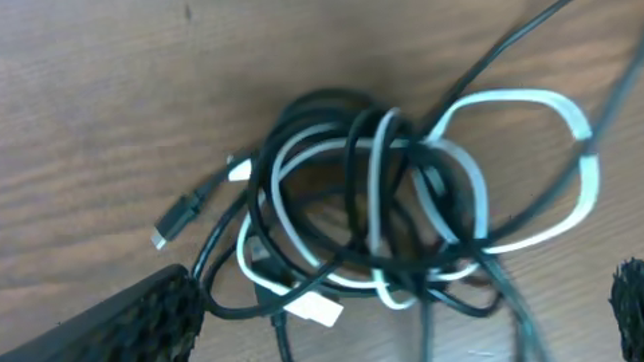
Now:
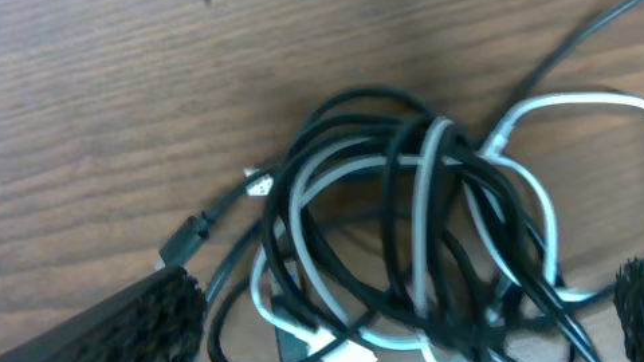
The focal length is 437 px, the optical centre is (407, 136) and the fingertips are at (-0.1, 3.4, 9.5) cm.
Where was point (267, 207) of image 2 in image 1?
[252, 180]
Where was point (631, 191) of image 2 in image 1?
[544, 167]
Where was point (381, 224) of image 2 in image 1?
[344, 196]
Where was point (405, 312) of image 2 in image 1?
[362, 254]
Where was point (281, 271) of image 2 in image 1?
[263, 233]
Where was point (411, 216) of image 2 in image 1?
[366, 186]
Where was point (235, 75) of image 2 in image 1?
[214, 80]
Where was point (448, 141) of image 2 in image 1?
[394, 127]
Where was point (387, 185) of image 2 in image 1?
[347, 163]
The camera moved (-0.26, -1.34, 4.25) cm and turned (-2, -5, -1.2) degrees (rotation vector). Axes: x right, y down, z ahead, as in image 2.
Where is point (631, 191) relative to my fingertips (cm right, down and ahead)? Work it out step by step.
Same point in image 1: (544, 167)
Lens distortion: small
Without the rotation = (544, 167) rotated by (2, 5, 1.2) degrees = (586, 156)
Parallax in x = 586 - 631 = -45 px
Pixels from centre = 586 - 407 = 179 px
Depth = (focal length · move right - pixels from centre · move ahead) / parallax = (437 · (-0.26) - 179 · 4.25) / (-45) = (-113.62 - 760.75) / (-45) = -874.37 / (-45) = 19.4 cm
Right of the camera = (x - centre x) · depth / focal length = (631 - 407) · 19.4 / 437 = 9.9 cm
Down from the camera = (y - centre y) · depth / focal length = (191 - 136) · 19.4 / 437 = 2.4 cm
From the fingertips = (right, down, depth) - fingertips = (9.9, 2.4, 19.4) - (-0.1, 3.4, 9.5) = (10.0, -1.0, 9.9) cm
Between the fingers? no
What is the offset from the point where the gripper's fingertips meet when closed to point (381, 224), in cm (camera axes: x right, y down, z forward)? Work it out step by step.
Same point in image 1: (344, 196)
Lens distortion: small
Without the rotation = (344, 196) rotated by (2, 5, 1.2) degrees = (382, 179)
Parallax in y = 179 - 224 = -45 px
Pixels from centre = 179 - 136 = 43 px
Depth = (focal length · move down - pixels from centre · move ahead) / parallax = (437 · (-1.34) - 43 · 4.25) / (-45) = (-585.58 - 182.75) / (-45) = -768.33 / (-45) = 17.1 cm
Right of the camera = (x - centre x) · depth / focal length = (381 - 407) · 17.1 / 437 = -1.0 cm
Down from the camera = (y - centre y) · depth / focal length = (224 - 136) · 17.1 / 437 = 3.4 cm
From the fingertips = (right, down, depth) - fingertips = (-1.0, 3.4, 17.1) - (-0.1, 3.4, 9.5) = (-0.9, 0.0, 7.6) cm
Between the fingers? no
